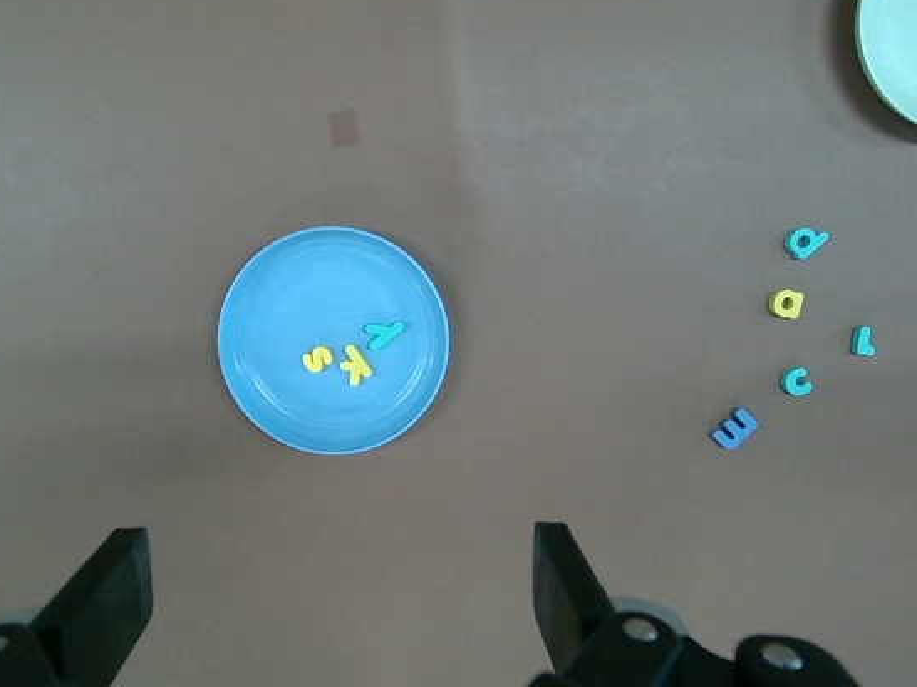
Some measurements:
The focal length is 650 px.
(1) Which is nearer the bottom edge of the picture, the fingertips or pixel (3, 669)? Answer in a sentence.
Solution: Pixel (3, 669) is closer to the bottom edge than the fingertips.
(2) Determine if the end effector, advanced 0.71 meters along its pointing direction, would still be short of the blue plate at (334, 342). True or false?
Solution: False.
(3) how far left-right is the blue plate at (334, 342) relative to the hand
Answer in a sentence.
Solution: The TCP must translate sideways to align with the blue plate at (334, 342), by 1.4 inches left.
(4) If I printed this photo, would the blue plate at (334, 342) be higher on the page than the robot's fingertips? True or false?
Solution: True.
